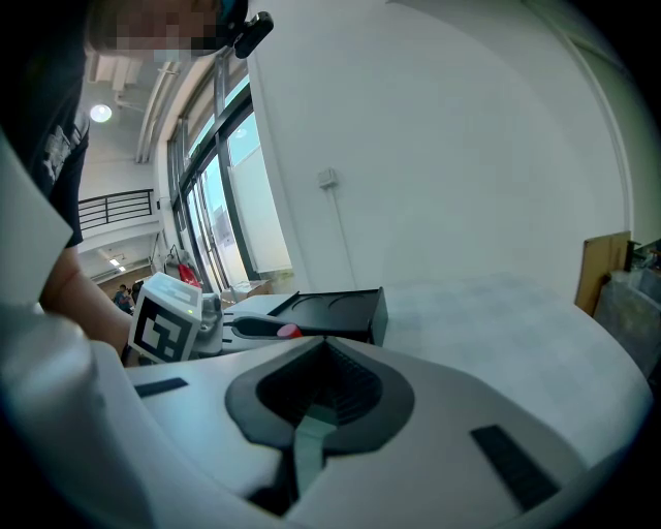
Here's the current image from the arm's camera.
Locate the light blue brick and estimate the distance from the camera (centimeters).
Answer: No light blue brick in view, so I can't say.
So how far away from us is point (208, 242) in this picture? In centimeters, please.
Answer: Roughly 194.7 centimetres.
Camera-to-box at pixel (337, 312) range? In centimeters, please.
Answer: Roughly 29.5 centimetres.
